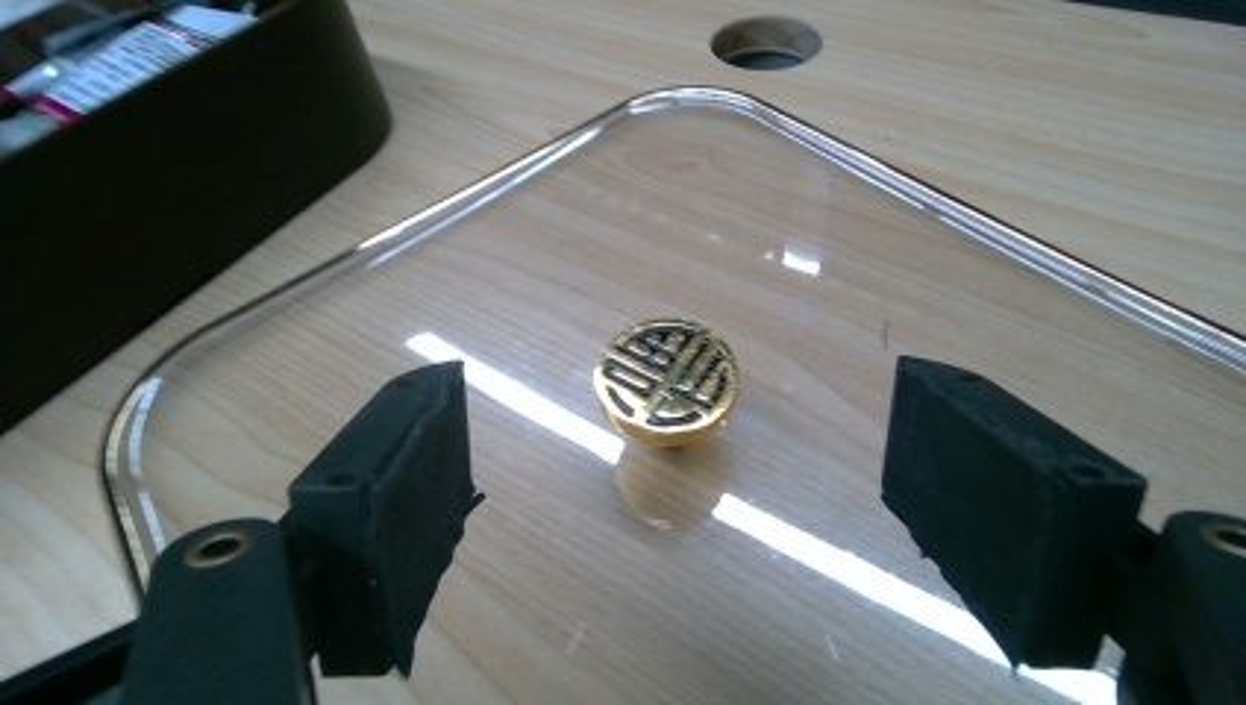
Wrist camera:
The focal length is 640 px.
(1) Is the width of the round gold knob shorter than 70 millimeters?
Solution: yes
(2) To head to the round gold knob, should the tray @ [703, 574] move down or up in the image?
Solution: up
